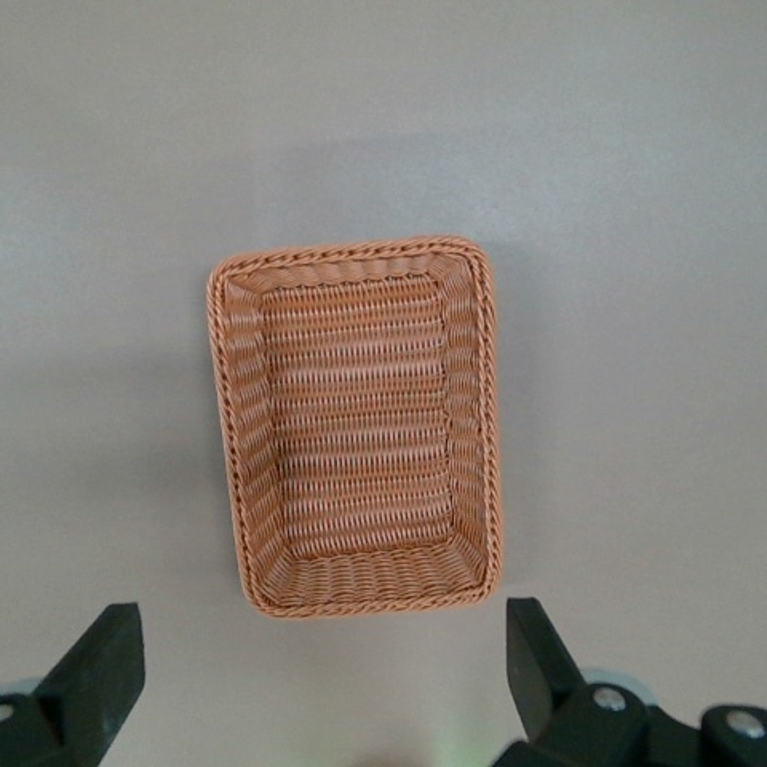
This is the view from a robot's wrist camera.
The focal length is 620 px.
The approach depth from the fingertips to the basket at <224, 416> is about 38.1 centimetres.
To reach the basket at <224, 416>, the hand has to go left.
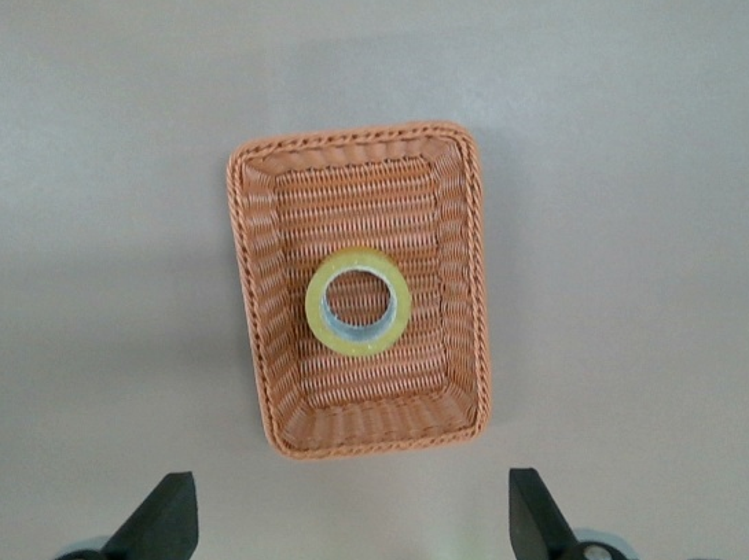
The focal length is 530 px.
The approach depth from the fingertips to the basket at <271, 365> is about 38.9 centimetres.
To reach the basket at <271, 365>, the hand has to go left.
